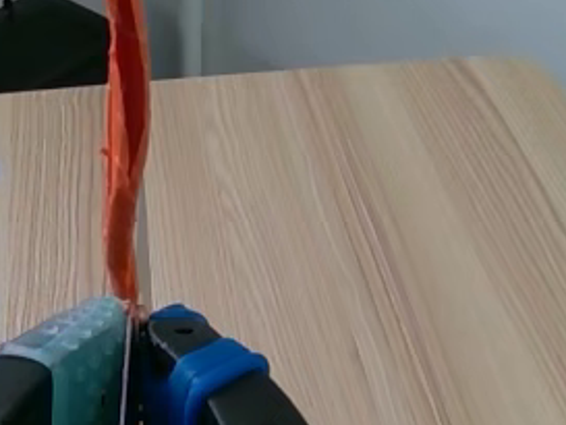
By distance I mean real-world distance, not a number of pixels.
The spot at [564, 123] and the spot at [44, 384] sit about 26.6 in from each other.
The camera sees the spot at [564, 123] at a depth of 27.9 in.
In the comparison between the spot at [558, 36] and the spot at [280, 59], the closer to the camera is the spot at [558, 36].
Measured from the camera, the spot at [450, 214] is 24.3 in away.
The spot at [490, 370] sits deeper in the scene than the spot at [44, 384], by 16.5 in.
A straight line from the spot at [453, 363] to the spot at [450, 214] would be 5.5 in long.
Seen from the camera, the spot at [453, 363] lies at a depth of 20.3 in.
